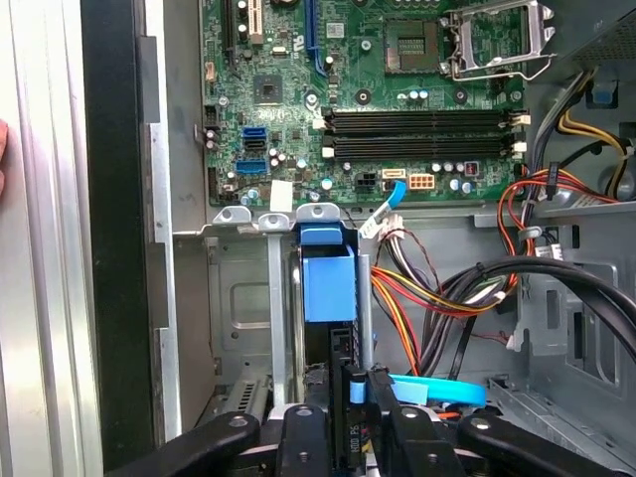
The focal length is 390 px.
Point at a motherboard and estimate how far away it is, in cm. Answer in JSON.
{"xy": [332, 96], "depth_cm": 30.1}
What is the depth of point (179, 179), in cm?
23.8
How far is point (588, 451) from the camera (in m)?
0.213
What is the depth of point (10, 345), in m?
0.311
